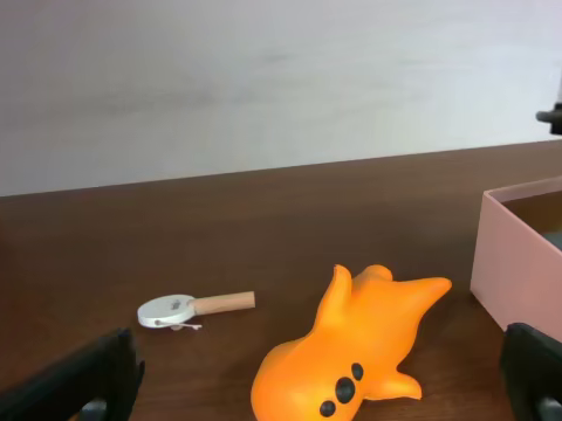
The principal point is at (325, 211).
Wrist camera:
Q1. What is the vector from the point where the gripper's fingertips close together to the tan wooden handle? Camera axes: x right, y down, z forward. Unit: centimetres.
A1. (-8.1, 4.8, 24.5)

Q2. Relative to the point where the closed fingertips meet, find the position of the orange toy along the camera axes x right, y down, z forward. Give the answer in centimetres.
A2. (0.2, 5.6, 11.8)

